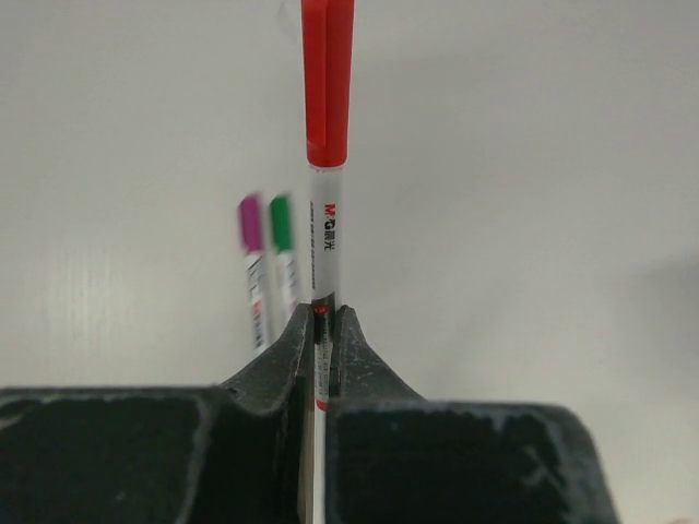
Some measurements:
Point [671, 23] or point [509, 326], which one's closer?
point [509, 326]
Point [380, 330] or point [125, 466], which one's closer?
point [125, 466]
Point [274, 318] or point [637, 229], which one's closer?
point [274, 318]
